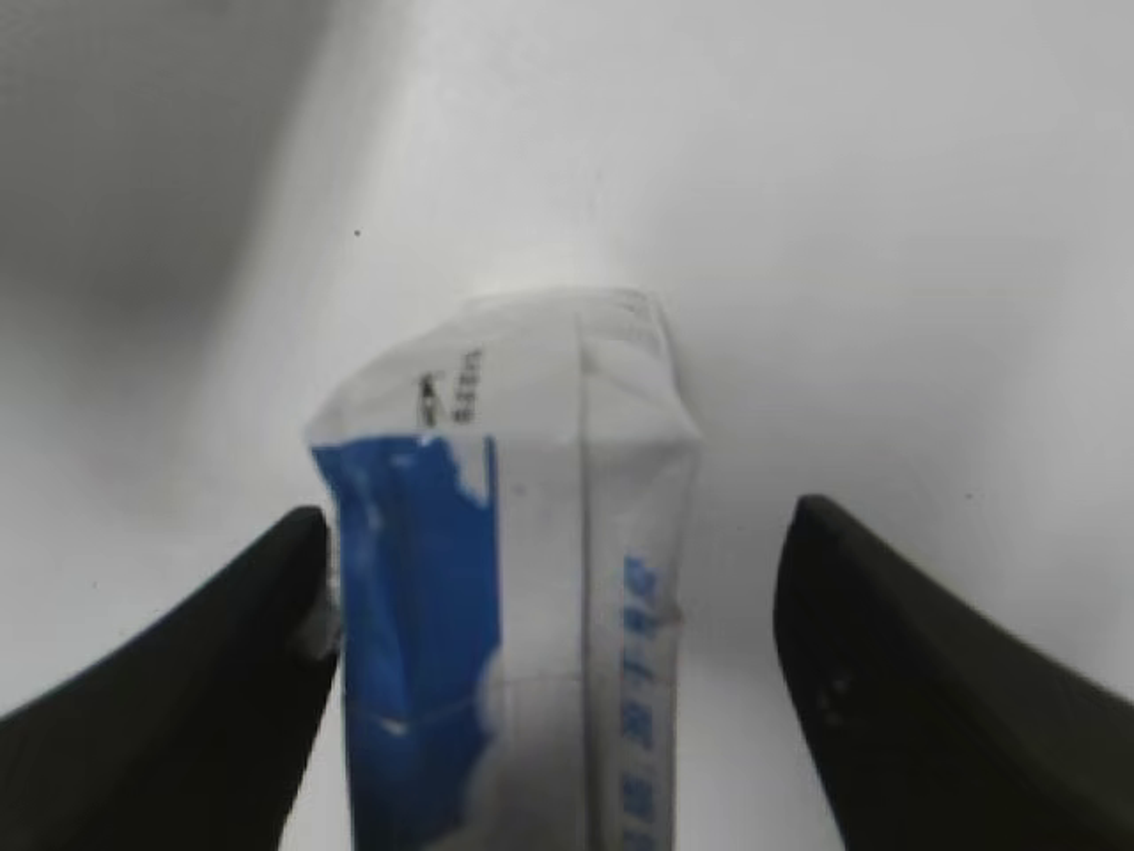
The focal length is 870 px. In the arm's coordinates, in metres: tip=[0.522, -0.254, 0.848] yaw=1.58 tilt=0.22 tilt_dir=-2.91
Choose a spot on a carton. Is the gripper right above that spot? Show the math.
Carton: pixel (516, 587)
Going straight down, the gripper lands at: (562, 575)
Offset right in the picture: about -0.004 m
Offset up in the picture: about 0.015 m
Picture right, in the arm's axes = (cos(yaw), sin(yaw)) = (cos(1.58), sin(1.58)) = (-0.009, 1.000)
Picture up, in the arm's axes = (-sin(yaw), cos(yaw)) = (-1.000, -0.009)
Move = offset right * picture right + offset up * picture up = -0.004 * (-0.009, 1.000) + 0.015 * (-1.000, -0.009) = (-0.015, -0.004) m
Target = tip + move = (0.522, -0.254) + (-0.015, -0.004) = (0.507, -0.258) m
Distance to move = sqrt((-0.015)^2 + (-0.004)^2) = 0.016 m
Lined up (within 0.02 m)? 0.016 < 0.02, so yes
